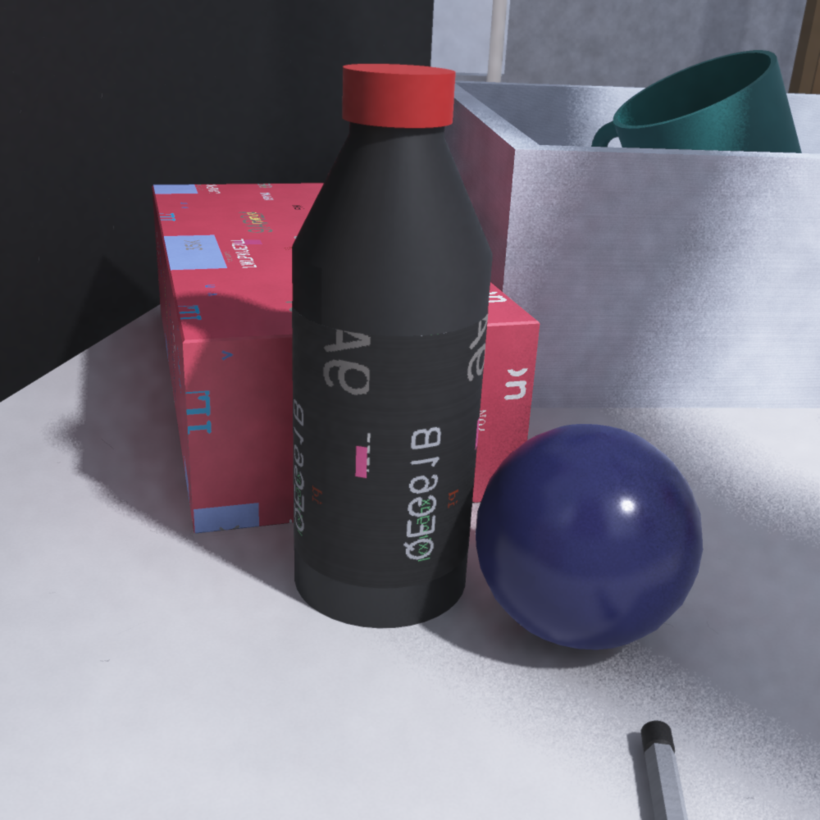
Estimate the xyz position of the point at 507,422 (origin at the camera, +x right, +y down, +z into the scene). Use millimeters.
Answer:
(36, 5, 351)

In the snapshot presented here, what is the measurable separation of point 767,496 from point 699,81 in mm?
282

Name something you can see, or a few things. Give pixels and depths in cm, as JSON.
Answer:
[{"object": "ball", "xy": [589, 536], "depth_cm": 24.9}]

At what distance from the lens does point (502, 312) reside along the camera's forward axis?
13.58 inches

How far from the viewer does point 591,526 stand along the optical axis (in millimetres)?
249

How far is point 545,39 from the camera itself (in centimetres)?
354.6

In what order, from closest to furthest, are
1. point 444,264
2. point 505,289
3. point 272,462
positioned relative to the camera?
point 444,264 → point 272,462 → point 505,289

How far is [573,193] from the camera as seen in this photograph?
40.7cm

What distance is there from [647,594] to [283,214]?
0.961 ft

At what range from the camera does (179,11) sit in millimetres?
638

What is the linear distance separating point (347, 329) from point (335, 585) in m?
0.083

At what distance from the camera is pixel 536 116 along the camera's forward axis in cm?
67.2

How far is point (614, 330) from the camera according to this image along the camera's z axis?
0.435 meters

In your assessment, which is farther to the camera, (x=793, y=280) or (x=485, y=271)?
(x=793, y=280)

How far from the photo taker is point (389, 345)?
0.824 feet

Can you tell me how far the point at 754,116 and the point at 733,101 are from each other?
0.015m

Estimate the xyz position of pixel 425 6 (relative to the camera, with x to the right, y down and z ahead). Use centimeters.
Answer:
(2.2, -56.1, 130.3)

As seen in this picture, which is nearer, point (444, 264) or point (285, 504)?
point (444, 264)
